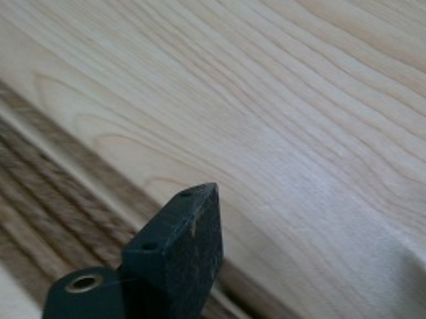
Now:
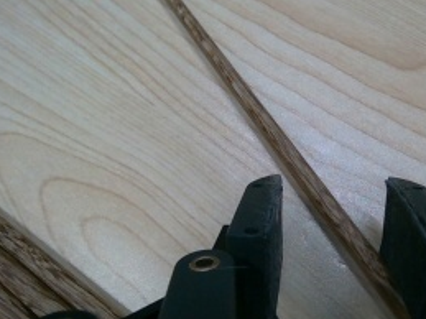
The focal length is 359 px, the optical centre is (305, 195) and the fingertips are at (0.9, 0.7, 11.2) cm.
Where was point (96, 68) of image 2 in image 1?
[191, 80]
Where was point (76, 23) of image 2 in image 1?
[171, 40]
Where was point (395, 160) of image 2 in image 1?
out of view
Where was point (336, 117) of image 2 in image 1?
[418, 137]
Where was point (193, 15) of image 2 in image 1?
[278, 37]
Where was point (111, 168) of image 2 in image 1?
[209, 172]
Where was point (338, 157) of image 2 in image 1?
[423, 173]
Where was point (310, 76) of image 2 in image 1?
[391, 98]
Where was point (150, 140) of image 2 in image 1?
[245, 148]
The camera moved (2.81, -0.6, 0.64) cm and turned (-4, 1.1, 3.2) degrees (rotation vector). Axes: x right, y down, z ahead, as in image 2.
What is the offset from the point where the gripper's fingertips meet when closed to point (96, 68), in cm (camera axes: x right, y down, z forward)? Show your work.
Same point in image 1: (191, 80)
Lens distortion: small
Corrected for the turn = (191, 80) rotated by (4, -1.1, -3.2) degrees = (173, 58)
Parallax in x = 173 - 96 = 77 px
Pixels from centre = 173 - 305 = -132 px
Depth = (focal length * move right - pixels from centre * move ahead) / parallax = (359 * 2.81 - (-132) * 0.64) / 77 = (1008.79 - (-84.48)) / 77 = 1093.27 / 77 = 14.2 cm
Right of the camera ~ -8.4 cm
Down from the camera ~ -5.1 cm
Offset = (right, down, depth) - fingertips = (-8.4, -5.1, 14.2) - (0.9, 0.7, 11.2) = (-9.3, -5.8, 3.0) cm
Would closing now pinch that exact spot? no
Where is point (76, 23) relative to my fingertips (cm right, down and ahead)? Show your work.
Same point in image 1: (171, 40)
Lens distortion: small
Corrected for the turn = (171, 40) rotated by (4, -1.1, -3.2) degrees = (149, 16)
Parallax in x = 149 - 76 = 73 px
Pixels from centre = 149 - 305 = -156 px
Depth = (focal length * move right - pixels from centre * move ahead) / parallax = (359 * 2.81 - (-156) * 0.64) / 73 = (1008.79 - (-99.84)) / 73 = 1108.63 / 73 = 15.2 cm
Right of the camera ~ -9.8 cm
Down from the camera ~ -7.4 cm
Offset = (right, down, depth) - fingertips = (-9.8, -7.4, 15.2) - (0.9, 0.7, 11.2) = (-10.7, -8.1, 4.0) cm
Would closing now pinch that exact spot? no
